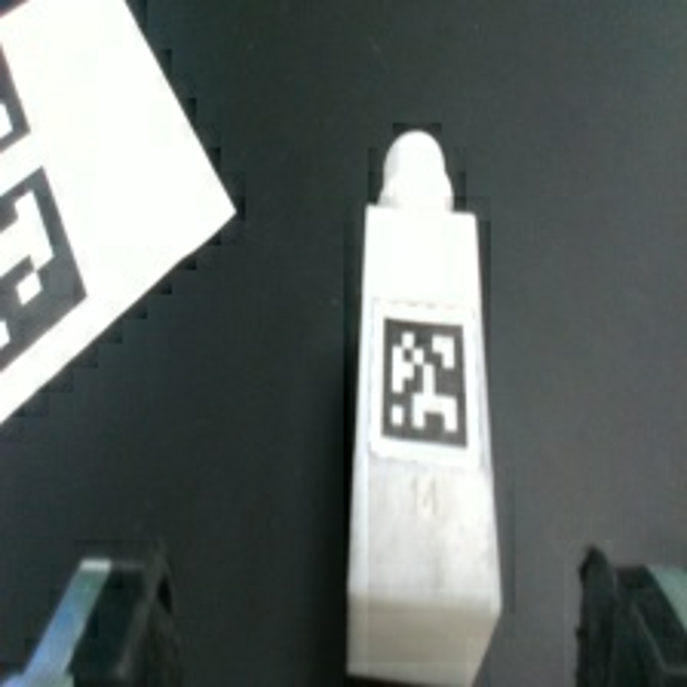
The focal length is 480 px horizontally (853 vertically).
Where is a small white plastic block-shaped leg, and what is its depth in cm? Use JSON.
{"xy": [424, 575], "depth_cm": 9.8}
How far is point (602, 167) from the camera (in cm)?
18.5
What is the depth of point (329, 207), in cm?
17.8
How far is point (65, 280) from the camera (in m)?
0.165
